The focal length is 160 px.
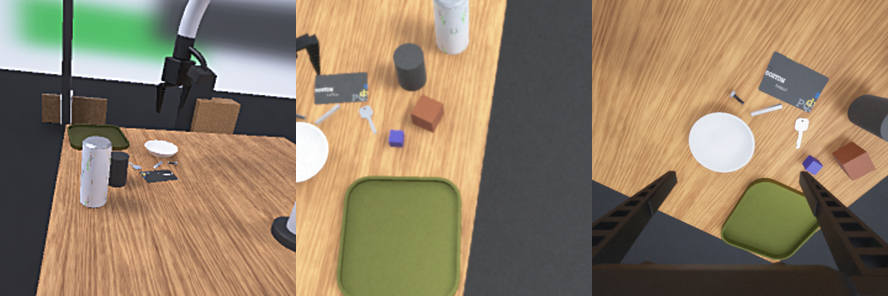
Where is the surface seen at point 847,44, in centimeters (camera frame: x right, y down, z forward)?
(14.0, -13.5, 19.5)

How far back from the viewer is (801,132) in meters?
0.250

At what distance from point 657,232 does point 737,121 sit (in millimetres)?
1443

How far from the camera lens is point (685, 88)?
236mm

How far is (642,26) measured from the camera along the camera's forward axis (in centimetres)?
20.5

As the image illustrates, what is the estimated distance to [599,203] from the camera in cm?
123.7

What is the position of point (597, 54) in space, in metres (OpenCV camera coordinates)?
(-0.188, -0.125, 0.225)

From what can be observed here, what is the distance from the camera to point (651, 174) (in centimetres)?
30.8

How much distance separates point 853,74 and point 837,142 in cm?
10.3

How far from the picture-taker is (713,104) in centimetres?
24.3

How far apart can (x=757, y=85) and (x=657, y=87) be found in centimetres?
14.2

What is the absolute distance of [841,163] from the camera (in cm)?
23.6

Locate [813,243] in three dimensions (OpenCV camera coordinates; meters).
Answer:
(0.596, 0.757, 1.305)

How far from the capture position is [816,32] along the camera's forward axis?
192mm

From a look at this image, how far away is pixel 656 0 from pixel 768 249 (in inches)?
18.70

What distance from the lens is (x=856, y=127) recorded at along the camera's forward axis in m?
0.242
